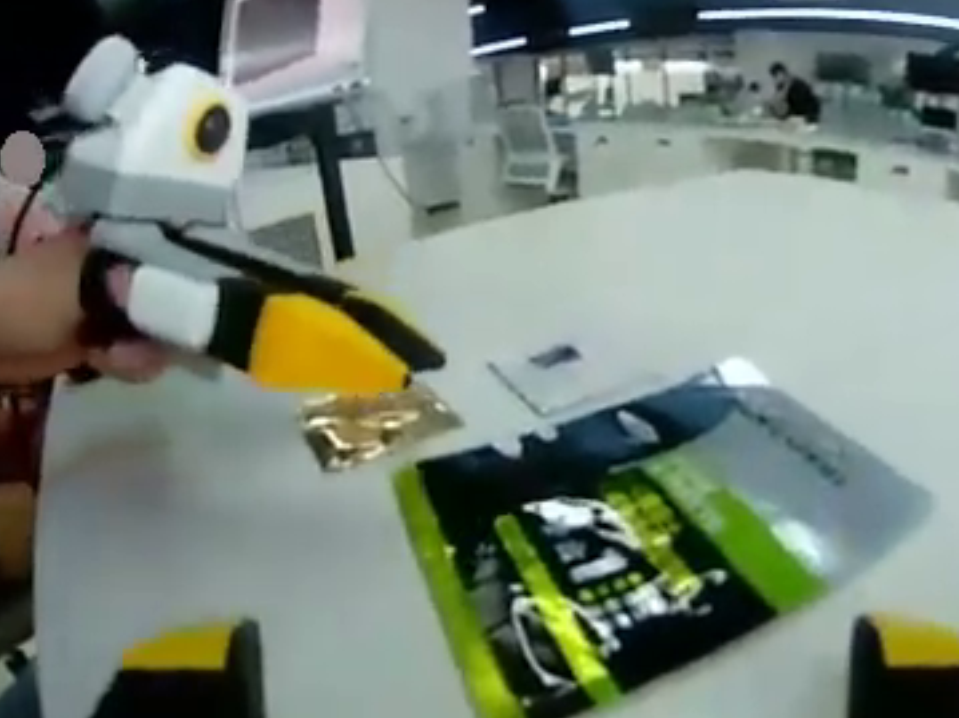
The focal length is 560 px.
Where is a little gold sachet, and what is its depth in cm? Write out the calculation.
Pixel: (369, 425)
Opposite edges: (305, 441), (448, 405)
Apparent span = √((448 − 305)² + (441 − 405)²) = 147 px
Physical span ≈ 6.7 cm
Depth = focal length × physical span ÷ apparent span = 560 × 6.7 ÷ 147 = 25.5 cm
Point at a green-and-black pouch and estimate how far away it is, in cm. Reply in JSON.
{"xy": [631, 543], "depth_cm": 16.6}
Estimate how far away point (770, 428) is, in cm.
21.3
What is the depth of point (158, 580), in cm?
15.4
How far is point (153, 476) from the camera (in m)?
0.211
